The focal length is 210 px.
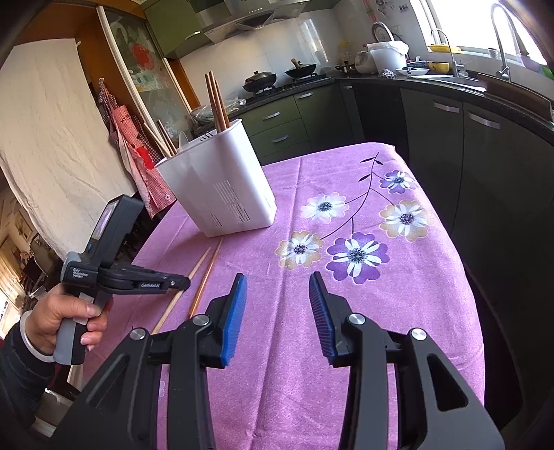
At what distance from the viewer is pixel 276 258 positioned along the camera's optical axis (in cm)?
27.2

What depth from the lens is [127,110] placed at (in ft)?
3.141

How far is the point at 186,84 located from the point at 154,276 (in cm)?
222.8

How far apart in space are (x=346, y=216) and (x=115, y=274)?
286mm

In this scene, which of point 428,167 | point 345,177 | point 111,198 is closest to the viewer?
point 345,177

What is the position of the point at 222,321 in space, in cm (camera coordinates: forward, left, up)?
(8.1, 2.2, -3.9)

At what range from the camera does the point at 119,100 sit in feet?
2.987

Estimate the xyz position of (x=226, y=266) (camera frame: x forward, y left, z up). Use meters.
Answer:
(0.296, 0.069, -0.053)

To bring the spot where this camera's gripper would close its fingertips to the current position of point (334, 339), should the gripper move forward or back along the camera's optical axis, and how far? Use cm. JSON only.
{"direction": "back", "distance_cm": 5.8}

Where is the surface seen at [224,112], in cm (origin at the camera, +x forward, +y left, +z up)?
(21.8, 5.9, 13.5)

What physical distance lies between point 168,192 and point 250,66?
1536mm

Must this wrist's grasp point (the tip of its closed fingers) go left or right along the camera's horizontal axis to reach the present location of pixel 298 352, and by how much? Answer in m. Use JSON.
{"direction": "right", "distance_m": 0.021}

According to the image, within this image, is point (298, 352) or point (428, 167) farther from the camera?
point (428, 167)

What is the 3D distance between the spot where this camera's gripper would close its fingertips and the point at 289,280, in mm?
111

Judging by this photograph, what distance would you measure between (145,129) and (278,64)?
1488mm

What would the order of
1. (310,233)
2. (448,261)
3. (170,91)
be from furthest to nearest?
(170,91)
(310,233)
(448,261)

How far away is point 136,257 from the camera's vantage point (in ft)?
1.418

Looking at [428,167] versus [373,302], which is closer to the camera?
[373,302]

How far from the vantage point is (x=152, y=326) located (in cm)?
25.3

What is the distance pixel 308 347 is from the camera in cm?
17.1

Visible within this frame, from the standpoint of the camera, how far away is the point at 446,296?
145 millimetres

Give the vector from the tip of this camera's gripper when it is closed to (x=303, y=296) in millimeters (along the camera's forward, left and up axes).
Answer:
(85, -29, -35)

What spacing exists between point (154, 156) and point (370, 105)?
1.407 metres

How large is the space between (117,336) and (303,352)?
1.039 feet

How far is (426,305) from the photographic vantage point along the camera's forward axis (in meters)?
0.150

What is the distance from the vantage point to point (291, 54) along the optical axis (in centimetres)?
163.1

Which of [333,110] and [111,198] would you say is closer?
[111,198]
